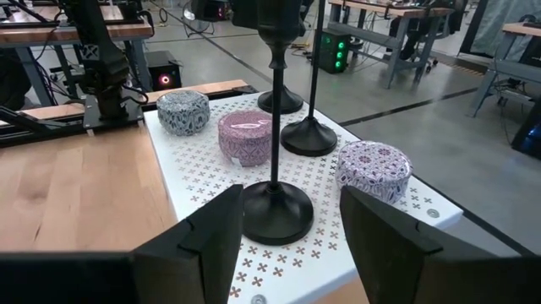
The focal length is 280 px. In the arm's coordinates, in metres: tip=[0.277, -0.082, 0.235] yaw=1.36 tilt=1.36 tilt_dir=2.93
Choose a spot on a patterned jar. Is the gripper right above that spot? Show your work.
Patterned jar: at (374, 169)
Spot straight below the gripper: below the image
Offset right in the image ≈ 0.075 m
Offset up in the image ≈ 0.096 m
Image right, in the arm's axes = (cos(yaw), sin(yaw)) = (cos(1.36), sin(1.36)) = (0.209, 0.978)
Image up, in the arm's axes = (-sin(yaw), cos(yaw)) = (-0.978, 0.209)
Move = offset right * image right + offset up * image up = 0.075 * (0.209, 0.978) + 0.096 * (-0.978, 0.209) = (-0.078, 0.093) m
New position = tip + move = (0.277, -0.082) + (-0.078, 0.093) = (0.199, 0.011) m
Distance to move = sqrt((-0.078)^2 + 0.093^2) = 0.121 m
Lined up (within 0.02 m)? 0.121 >= 0.02, so no
